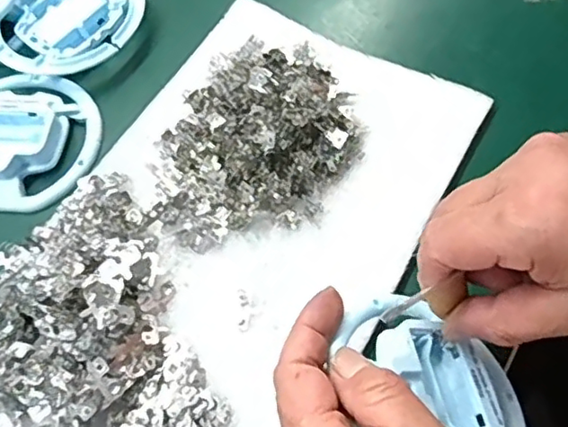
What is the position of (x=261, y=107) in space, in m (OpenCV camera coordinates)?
(-0.013, -0.063, 0.360)

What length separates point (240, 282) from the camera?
33.3cm

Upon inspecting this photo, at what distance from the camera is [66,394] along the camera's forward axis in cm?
29.2

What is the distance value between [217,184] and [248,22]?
0.131m

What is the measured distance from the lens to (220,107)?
14.70 inches

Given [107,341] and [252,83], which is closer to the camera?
[107,341]

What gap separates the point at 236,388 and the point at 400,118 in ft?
0.593

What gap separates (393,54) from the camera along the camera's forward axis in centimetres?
39.8

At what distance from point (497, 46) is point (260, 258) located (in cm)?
21.7

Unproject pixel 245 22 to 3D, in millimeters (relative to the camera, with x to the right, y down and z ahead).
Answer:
(-26, -131, 413)

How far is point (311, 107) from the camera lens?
35.8cm

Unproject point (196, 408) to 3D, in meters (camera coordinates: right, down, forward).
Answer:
(-0.041, 0.093, 0.302)

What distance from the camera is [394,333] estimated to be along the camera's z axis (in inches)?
10.74

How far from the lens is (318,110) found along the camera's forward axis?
1.173 feet

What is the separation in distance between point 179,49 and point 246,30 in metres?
0.049

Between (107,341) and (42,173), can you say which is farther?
(42,173)

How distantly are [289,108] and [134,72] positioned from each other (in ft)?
0.408

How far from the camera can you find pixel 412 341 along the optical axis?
0.880 ft

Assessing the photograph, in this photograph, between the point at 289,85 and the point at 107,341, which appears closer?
the point at 107,341

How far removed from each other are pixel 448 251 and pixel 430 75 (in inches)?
7.08

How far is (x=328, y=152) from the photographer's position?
350 mm
